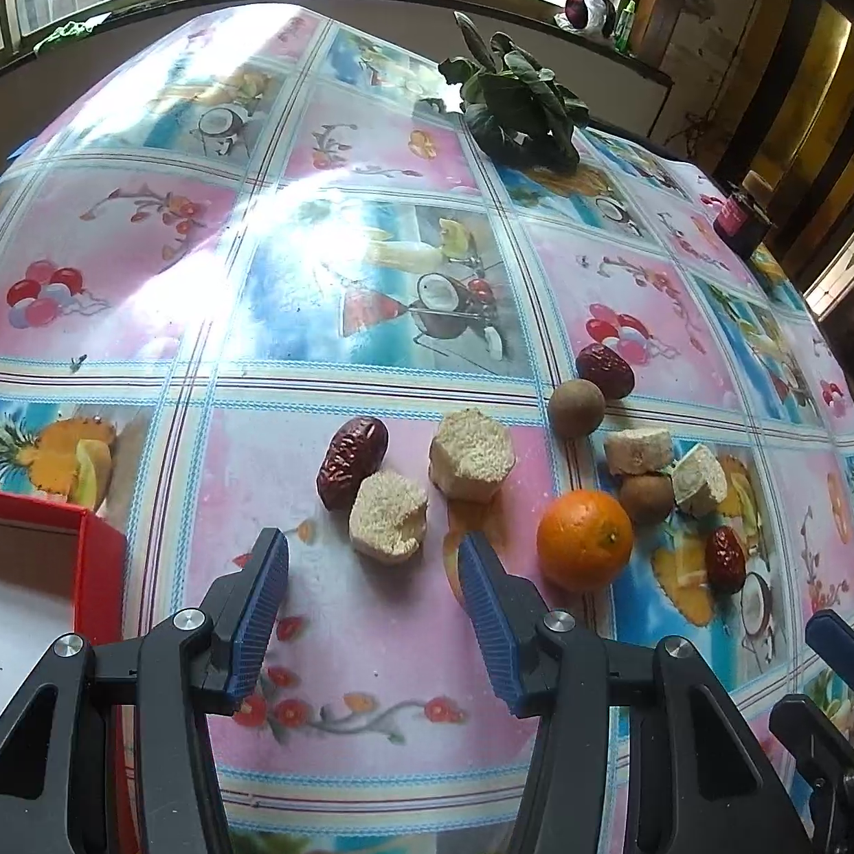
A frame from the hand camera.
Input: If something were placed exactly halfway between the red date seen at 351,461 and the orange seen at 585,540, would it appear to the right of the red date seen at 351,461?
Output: yes
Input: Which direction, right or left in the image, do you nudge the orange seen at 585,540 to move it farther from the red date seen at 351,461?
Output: right
